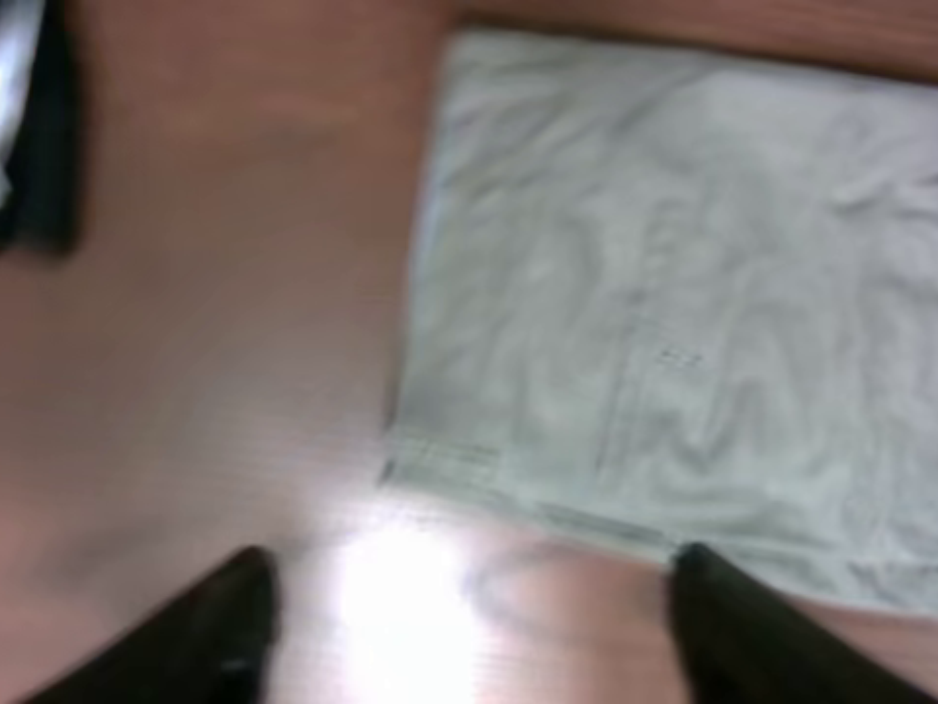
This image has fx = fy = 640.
| L/R offset from the jaws to the cloth seen at 751,349 | right: 13.6 centimeters |
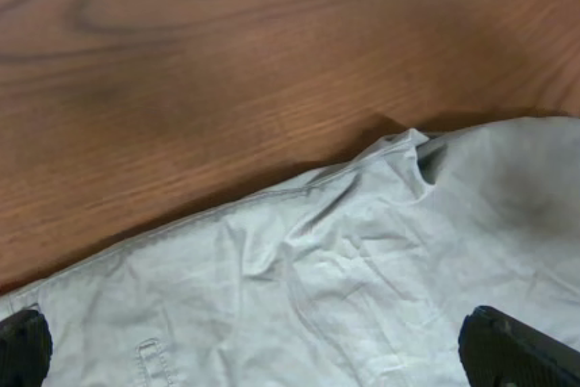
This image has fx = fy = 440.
| L/R offset from the jaws to the cloth seen at 276,310 | right: 1.4 centimeters |
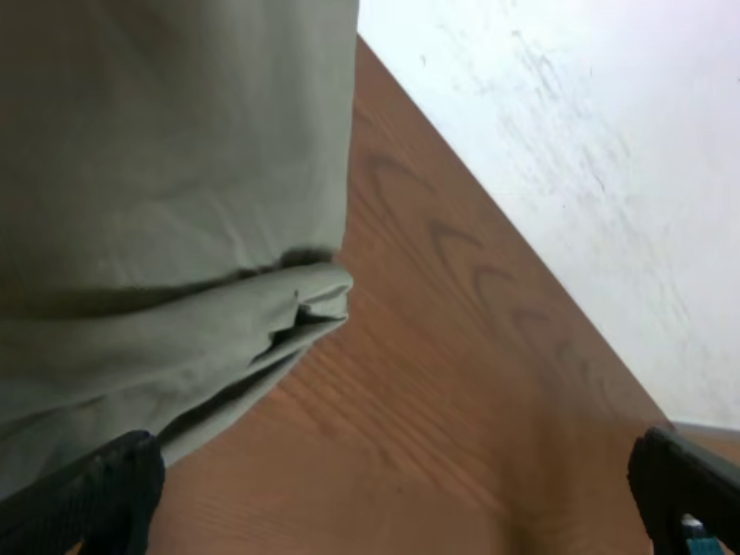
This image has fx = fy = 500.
| L/R offset from the jaws to the cloth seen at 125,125 | left: 11.4 centimeters |
